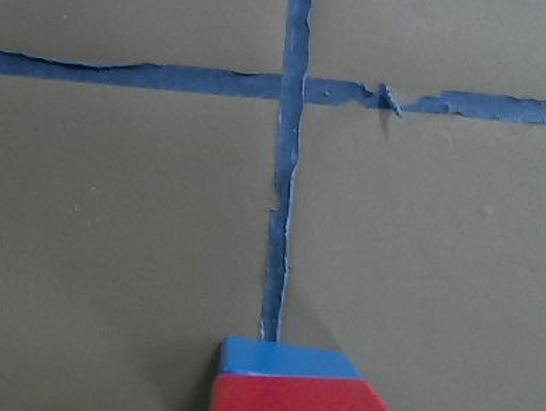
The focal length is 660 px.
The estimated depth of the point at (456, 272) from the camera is 264 millimetres.
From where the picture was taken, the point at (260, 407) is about 183 millimetres away.
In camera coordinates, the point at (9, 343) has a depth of 256 millimetres.
